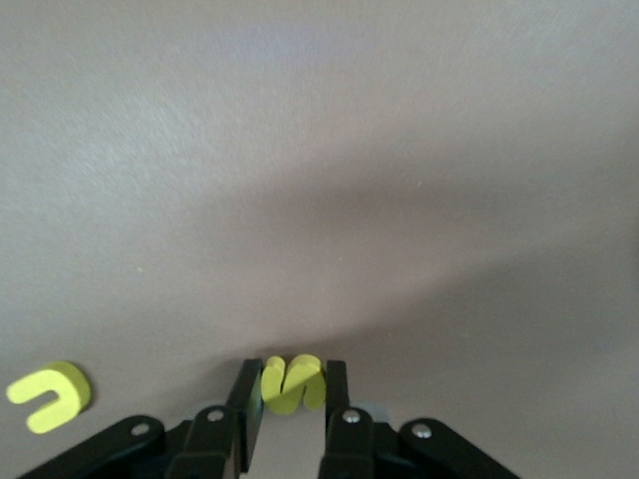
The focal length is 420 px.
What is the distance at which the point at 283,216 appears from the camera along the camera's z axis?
0.525ft

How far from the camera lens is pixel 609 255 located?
16.6cm

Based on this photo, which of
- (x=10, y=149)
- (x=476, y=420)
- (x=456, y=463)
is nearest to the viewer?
(x=456, y=463)

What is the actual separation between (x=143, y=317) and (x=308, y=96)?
10.7 cm

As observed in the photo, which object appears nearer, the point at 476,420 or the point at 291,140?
the point at 291,140

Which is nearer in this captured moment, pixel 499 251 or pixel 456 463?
pixel 456 463

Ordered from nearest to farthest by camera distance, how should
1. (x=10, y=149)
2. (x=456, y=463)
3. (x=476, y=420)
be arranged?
(x=456, y=463)
(x=10, y=149)
(x=476, y=420)

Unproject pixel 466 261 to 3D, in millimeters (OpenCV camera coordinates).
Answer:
(59, 9, 165)

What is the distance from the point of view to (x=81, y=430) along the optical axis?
6.78 inches

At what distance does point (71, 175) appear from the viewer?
155mm

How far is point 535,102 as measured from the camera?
15.5cm

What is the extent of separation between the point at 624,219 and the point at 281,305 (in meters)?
0.142

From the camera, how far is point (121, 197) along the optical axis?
15.7 cm

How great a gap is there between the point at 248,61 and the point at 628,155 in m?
0.151

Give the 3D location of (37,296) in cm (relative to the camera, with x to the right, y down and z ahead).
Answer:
(-11.1, 2.2, 16.2)

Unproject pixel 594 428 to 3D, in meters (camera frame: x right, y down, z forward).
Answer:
(0.119, 0.082, 0.177)

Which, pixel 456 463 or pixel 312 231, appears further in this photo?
pixel 312 231

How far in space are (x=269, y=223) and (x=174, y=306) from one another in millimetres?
50

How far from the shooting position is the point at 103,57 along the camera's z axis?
0.149 metres

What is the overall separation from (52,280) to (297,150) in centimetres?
10.8

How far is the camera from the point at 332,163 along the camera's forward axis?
0.157m

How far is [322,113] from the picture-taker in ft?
0.506

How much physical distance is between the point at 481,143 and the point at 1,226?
0.612 ft
